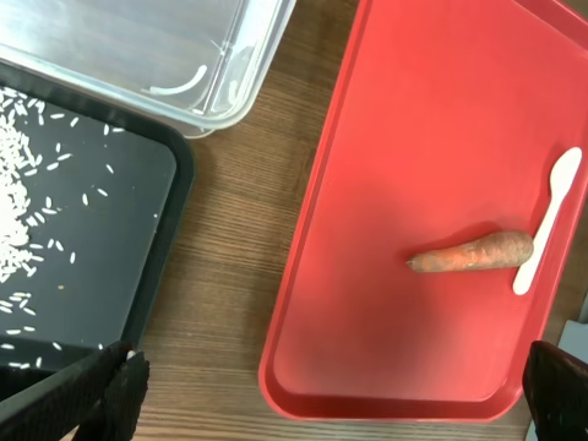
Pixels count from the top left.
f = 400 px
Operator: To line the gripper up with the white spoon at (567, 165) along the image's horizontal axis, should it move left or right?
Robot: right
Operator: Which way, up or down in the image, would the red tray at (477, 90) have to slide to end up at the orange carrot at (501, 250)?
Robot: down
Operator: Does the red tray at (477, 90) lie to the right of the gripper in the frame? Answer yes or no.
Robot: yes
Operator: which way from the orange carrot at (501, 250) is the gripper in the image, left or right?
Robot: left
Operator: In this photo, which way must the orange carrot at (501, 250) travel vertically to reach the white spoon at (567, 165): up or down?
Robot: up
